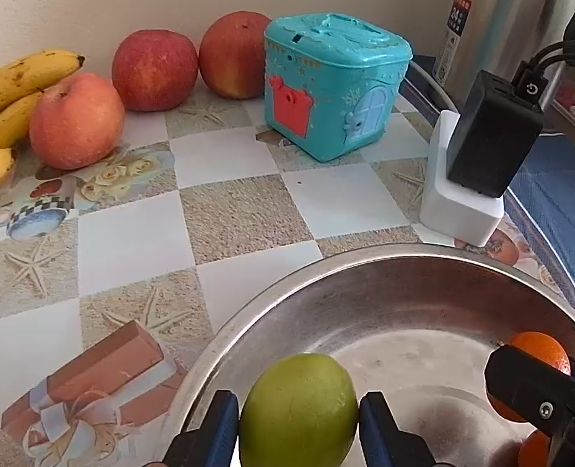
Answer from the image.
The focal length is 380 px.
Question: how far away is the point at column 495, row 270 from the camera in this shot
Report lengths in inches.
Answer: 6.6 inches

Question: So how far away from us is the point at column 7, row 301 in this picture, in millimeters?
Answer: 170 millimeters

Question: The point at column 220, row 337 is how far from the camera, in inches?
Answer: 5.4 inches

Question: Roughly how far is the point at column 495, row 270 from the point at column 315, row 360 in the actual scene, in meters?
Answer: 0.111 meters

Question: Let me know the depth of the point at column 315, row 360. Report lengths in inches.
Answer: 4.5 inches

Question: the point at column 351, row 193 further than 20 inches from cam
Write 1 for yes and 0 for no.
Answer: 0

